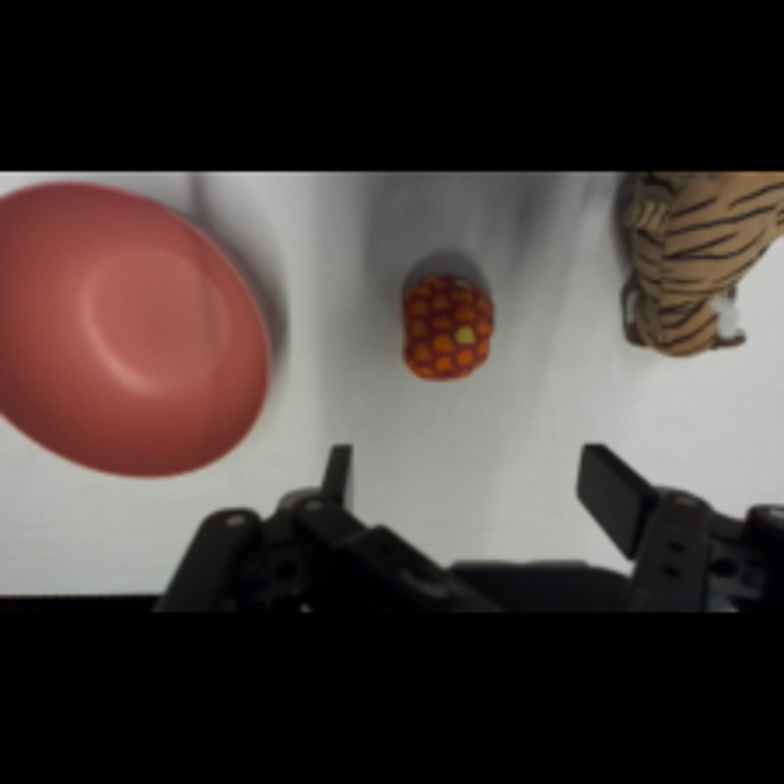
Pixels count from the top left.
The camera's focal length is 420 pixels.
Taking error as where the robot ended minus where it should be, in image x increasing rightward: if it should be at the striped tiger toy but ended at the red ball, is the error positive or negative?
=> negative
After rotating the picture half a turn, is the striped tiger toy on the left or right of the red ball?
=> left
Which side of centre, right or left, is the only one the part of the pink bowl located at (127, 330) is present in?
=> left
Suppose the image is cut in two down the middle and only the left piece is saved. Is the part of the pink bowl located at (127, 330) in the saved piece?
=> yes
